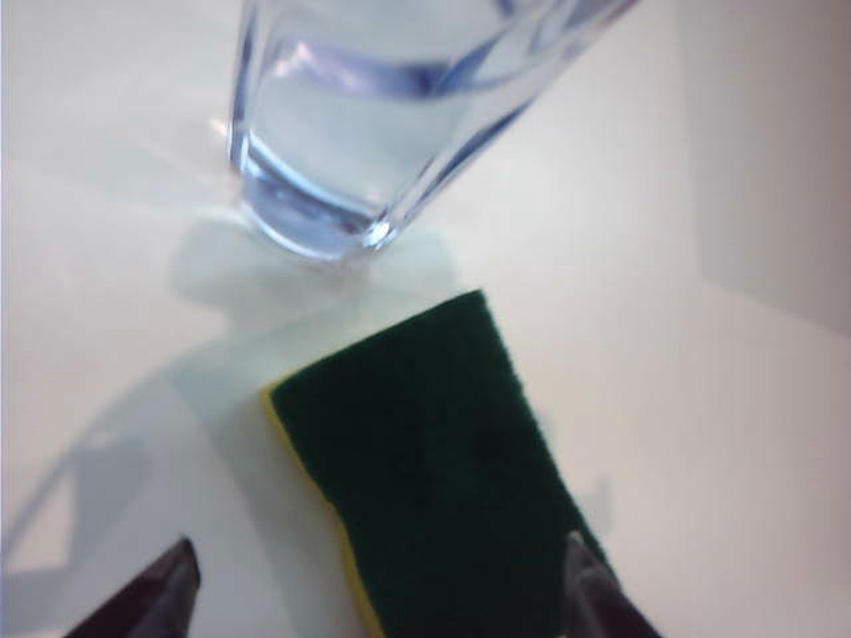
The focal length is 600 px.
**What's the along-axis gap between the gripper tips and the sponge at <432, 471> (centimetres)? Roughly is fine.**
Still 6 cm.

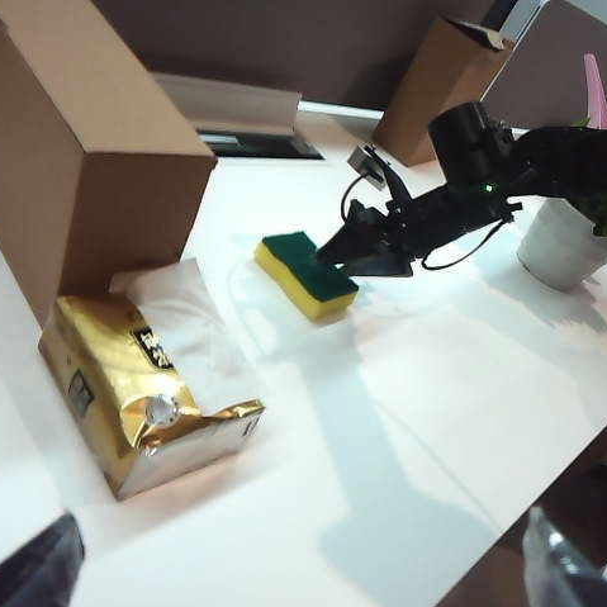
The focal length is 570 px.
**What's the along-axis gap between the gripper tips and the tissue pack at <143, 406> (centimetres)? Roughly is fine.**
Still 22 cm.

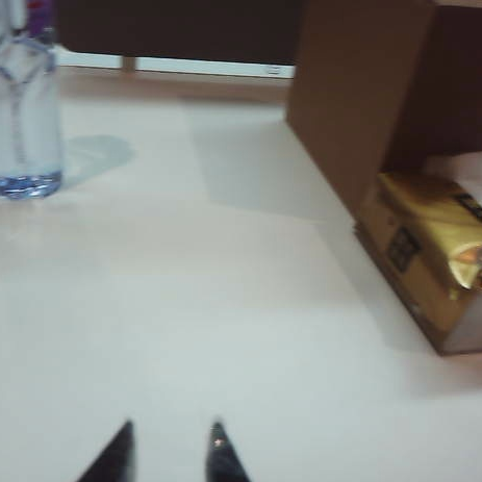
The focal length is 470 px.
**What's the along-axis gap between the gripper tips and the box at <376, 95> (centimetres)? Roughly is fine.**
Still 32 cm.

